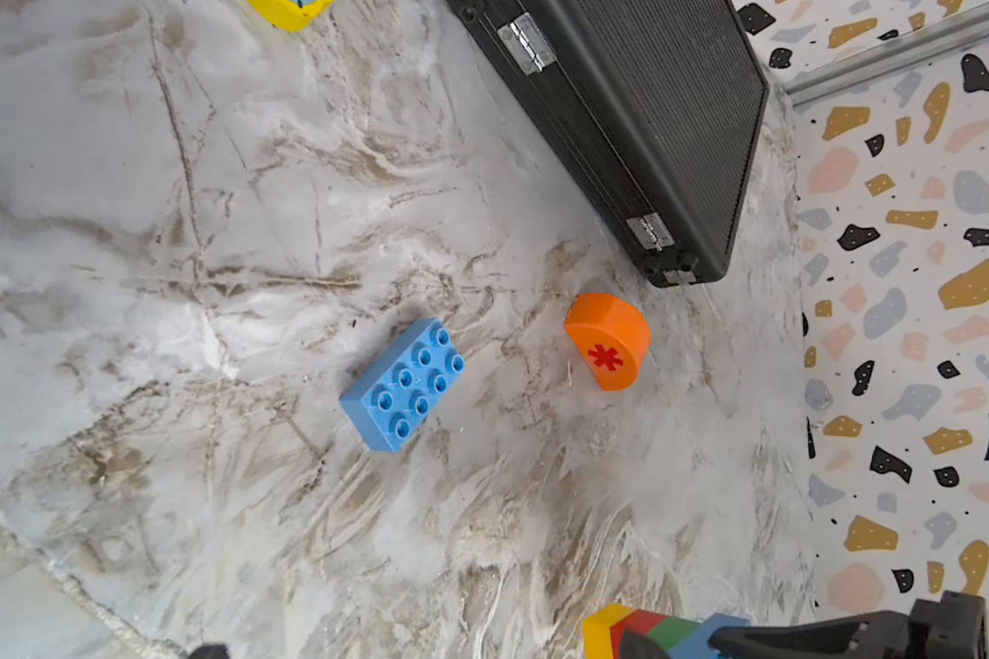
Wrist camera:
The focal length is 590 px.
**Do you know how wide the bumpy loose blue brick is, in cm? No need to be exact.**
4 cm

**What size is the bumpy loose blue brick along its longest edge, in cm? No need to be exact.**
6 cm

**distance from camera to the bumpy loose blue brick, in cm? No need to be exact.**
28 cm

